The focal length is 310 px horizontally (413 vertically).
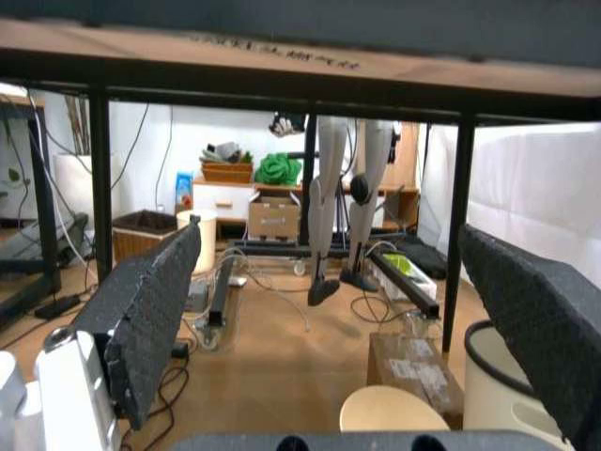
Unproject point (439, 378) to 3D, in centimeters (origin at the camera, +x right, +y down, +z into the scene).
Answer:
(39.4, 31.8, 85.1)

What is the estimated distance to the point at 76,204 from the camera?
209.0cm

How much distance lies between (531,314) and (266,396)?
1.11 meters

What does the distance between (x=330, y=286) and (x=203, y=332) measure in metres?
0.56

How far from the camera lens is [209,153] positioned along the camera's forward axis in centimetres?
232.6

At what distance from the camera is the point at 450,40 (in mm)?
241

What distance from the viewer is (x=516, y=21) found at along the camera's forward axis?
237mm

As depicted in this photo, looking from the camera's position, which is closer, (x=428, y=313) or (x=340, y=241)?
(x=428, y=313)

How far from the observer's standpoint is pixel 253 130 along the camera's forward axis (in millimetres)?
2594

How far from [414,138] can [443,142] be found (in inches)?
14.41

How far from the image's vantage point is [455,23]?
23.6 centimetres

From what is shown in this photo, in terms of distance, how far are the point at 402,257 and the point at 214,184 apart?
1450mm

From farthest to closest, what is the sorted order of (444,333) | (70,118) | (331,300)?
(70,118) → (331,300) → (444,333)

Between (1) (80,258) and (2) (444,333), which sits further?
(1) (80,258)

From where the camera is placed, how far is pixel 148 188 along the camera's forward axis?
2.58m

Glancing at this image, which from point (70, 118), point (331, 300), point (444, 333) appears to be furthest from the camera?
point (70, 118)

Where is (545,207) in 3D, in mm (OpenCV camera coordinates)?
(1170, -73, 1433)

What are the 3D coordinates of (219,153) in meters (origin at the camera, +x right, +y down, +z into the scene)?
(-0.613, -0.425, 2.322)

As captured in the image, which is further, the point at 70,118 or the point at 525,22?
the point at 70,118

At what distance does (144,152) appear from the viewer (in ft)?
8.32

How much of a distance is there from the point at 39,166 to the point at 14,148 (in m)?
1.16

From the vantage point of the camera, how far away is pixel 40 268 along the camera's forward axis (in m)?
1.59

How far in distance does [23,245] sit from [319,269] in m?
1.75
